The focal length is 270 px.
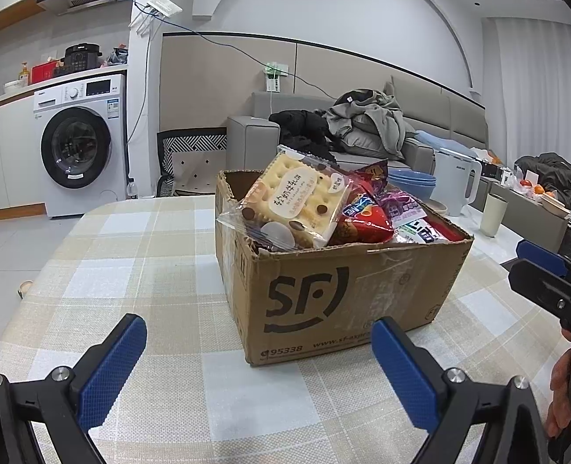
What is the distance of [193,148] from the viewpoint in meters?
2.647

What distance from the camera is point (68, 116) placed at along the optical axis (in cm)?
144.3

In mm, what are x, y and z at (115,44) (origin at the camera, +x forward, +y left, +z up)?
(1658, 1505, 1766)

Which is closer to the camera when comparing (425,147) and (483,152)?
(425,147)

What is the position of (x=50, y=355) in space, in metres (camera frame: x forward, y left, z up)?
(0.189, 0.256, -0.138)

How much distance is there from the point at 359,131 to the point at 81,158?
2470mm

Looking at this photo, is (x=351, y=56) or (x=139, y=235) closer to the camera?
(x=139, y=235)

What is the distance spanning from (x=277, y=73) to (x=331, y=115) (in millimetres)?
709

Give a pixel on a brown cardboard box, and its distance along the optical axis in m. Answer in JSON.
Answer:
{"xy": [336, 296], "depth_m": 0.219}

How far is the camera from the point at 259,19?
2105mm

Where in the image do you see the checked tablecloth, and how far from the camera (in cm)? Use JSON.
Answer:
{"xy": [144, 279], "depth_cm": 34.5}

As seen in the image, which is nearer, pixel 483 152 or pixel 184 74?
pixel 184 74

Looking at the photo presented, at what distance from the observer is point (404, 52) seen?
2.597 metres

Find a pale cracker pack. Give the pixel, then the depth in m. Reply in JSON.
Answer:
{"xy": [294, 200], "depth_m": 0.220}

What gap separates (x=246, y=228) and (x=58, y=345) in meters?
0.263

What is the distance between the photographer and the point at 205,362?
241 mm

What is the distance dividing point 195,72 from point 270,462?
283.5 cm

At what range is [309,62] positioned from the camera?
2.452 m

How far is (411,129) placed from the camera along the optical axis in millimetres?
2339

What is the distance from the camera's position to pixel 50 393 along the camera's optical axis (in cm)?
4.4
